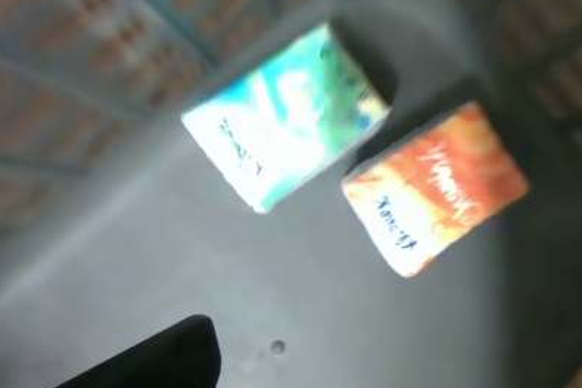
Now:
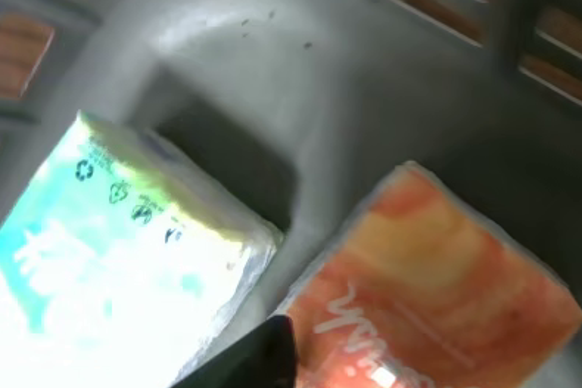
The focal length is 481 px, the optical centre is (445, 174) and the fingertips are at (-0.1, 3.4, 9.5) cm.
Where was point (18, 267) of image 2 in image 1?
[277, 87]
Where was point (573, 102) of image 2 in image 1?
[542, 102]
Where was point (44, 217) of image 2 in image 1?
[298, 66]
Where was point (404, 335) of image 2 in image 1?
[458, 170]
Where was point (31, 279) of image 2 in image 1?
[283, 94]
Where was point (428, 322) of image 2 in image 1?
[469, 168]
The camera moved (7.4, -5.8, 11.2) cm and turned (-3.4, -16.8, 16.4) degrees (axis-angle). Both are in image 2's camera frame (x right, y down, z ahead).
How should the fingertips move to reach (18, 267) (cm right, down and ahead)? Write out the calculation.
In image 1: (277, 87)
Lens distortion: small
Without the rotation = (277, 87) rotated by (3.4, 16.8, -16.4) degrees = (401, 93)
Shift in x = 401 − 18 = 383 px
Pixels from centre = 401 − 445 = -44 px
Depth = (focal length × move right − pixels from centre × move ahead) / shift = (481 × 7.4 − (-44) × 11.2) / 383 = (3559.4 − (-492.8)) / 383 = 4052.2 / 383 = 10.6 cm
Right of the camera ≈ -9.6 cm
Down from the camera ≈ 2.1 cm
From the fingertips = (right, down, depth) − fingertips = (-9.6, 2.1, 10.6) − (-0.1, 3.4, 9.5) = (-9.5, -1.3, 1.1) cm
Between the fingers? no
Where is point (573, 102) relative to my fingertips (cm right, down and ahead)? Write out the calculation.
In image 1: (542, 102)
Lens distortion: small
Without the rotation = (542, 102) rotated by (3.4, 16.8, -16.4) degrees = (670, 14)
Shift in x = 670 − 573 = 97 px
Pixels from centre = 670 − 445 = 225 px
Depth = (focal length × move right − pixels from centre × move ahead) / shift = (481 × 7.4 − 225 × 11.2) / 97 = (3559.4 − 2520) / 97 = 1039.4 / 97 = 10.7 cm
Right of the camera = (x − centre x) × depth / focal length = (573 − 445) × 10.7 / 481 = 2.8 cm
Down from the camera = (y − centre y) × depth / focal length = (102 − 174) × 10.7 / 481 = -1.6 cm
From the fingertips = (right, down, depth) − fingertips = (2.8, -1.6, 10.7) − (-0.1, 3.4, 9.5) = (2.9, -5.0, 1.2) cm
Between the fingers? no
